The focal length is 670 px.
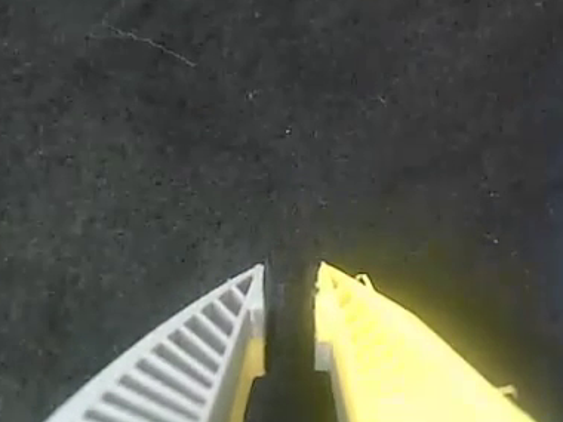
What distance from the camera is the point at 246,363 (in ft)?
0.393

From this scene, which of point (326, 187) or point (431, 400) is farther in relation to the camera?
point (326, 187)

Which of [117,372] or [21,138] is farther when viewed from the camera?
[21,138]

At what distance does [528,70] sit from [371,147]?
0.040 meters

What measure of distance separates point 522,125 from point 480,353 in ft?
0.173

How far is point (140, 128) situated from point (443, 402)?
9.8cm

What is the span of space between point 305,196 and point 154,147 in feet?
0.123

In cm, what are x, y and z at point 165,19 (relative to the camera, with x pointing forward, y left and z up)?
(16.1, 2.7, 4.5)

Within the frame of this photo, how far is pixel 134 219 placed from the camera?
161 millimetres

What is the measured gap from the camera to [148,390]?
102mm

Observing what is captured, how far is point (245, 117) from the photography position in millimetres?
158

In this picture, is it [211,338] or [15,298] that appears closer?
[211,338]

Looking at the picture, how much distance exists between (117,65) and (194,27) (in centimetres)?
2.0

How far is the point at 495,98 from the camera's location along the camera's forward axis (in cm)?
15.0

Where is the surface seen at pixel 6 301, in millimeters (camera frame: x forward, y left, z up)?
(165, 63, -21)

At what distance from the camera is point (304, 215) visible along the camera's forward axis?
0.513ft

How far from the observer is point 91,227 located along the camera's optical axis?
0.163 m

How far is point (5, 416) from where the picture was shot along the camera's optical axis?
0.164 meters

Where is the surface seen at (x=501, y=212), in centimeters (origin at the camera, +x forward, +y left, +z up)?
(15.0, -5.0, 0.0)

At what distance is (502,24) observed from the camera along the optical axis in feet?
0.492

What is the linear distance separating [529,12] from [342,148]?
2.09 inches
